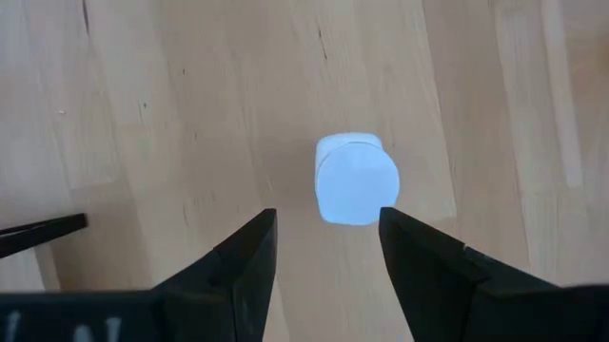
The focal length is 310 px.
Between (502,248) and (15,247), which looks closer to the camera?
(15,247)

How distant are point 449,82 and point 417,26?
0.045 metres

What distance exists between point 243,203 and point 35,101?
175 mm

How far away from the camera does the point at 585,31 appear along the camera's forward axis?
21.1 cm

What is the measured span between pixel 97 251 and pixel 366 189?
8.59 inches

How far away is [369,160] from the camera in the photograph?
0.141 metres

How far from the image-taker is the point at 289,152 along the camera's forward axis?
8.87 inches

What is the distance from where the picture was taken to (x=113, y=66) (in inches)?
8.87

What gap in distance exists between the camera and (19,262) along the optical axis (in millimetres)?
192

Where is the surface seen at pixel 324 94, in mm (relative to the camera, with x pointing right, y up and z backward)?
(14, 54, -221)

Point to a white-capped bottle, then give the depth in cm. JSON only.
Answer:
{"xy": [355, 179], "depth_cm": 14.3}

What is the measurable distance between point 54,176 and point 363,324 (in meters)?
0.261

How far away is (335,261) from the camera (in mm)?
231

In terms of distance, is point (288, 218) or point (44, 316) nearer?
point (44, 316)

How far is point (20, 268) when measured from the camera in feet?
0.630

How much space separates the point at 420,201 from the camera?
8.84 inches

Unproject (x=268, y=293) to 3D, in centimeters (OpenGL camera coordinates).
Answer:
(-1.0, -3.5, -8.7)
